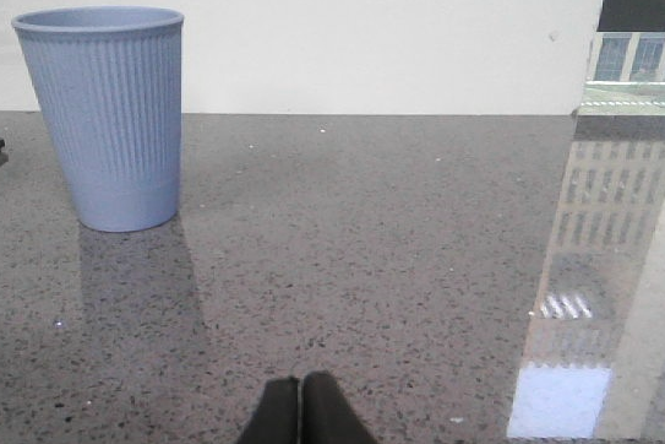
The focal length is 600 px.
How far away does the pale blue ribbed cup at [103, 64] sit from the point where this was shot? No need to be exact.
About 28 cm.

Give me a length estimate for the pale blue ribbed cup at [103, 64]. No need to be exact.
Estimated 12 cm.

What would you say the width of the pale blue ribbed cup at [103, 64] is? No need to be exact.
About 7 cm, judging by the image.

